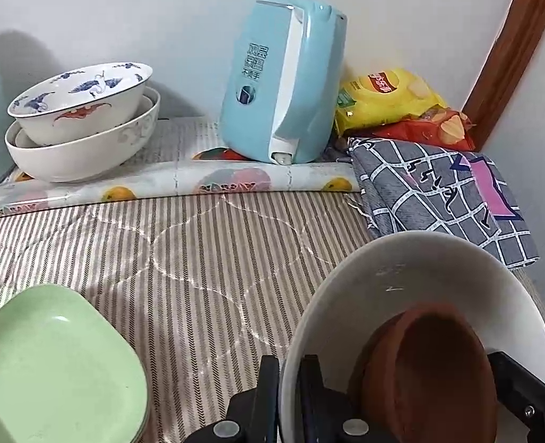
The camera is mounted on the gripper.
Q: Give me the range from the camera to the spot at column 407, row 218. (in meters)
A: ~0.311 meters
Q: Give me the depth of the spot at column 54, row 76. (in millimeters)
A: ~364 millimeters
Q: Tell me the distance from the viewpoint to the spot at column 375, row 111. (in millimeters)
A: ~429 millimeters
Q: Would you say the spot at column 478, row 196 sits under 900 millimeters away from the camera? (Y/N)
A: Y
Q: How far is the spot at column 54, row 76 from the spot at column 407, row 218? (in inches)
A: ~19.8 inches
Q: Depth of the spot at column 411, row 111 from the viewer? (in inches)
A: ~16.8 inches
